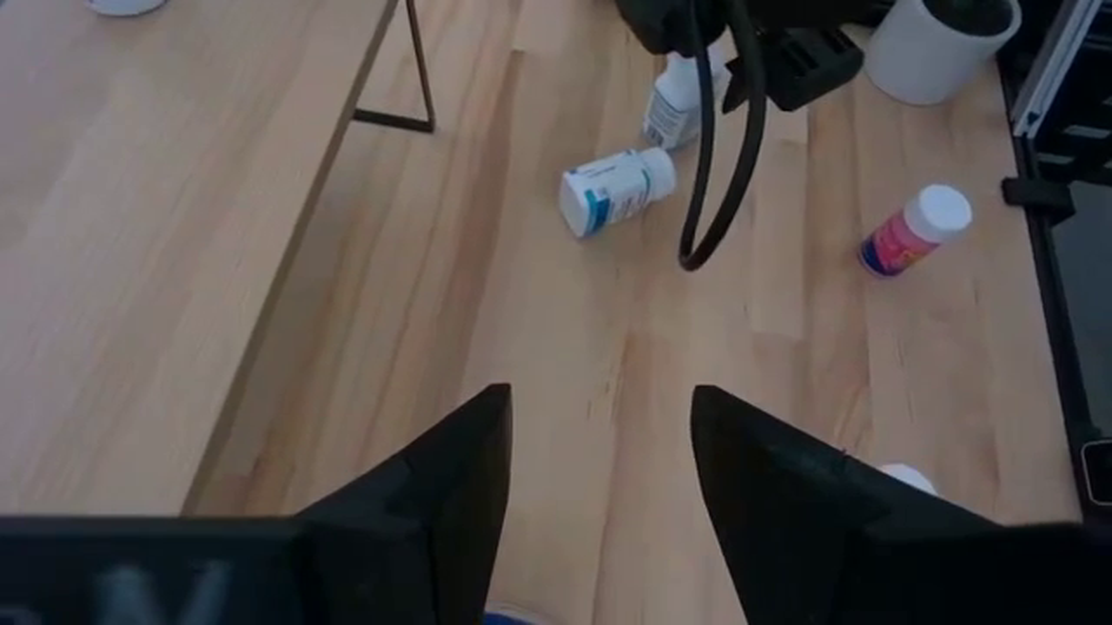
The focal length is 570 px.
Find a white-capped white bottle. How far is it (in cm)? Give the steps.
Position in the image: (608, 190)
Opposite edges: (561, 211), (672, 160)
Span in the image = sqrt((672 - 561)**2 + (211 - 160)**2) = 122 px
True span ~ 9.1 cm
Distance from the camera = focal length * true span / span in the image = 570 * 9.1 / 122 = 42.5 cm
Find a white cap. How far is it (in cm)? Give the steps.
Position in the image: (940, 214)
Opposite edges: (918, 234), (959, 192)
Span in the image = sqrt((959 - 918)**2 + (234 - 192)**2) = 59 px
True span ~ 4.1 cm
Distance from the camera = focal length * true span / span in the image = 570 * 4.1 / 59 = 39.6 cm
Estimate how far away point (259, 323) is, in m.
0.250
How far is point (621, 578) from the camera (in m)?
0.355
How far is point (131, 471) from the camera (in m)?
0.220
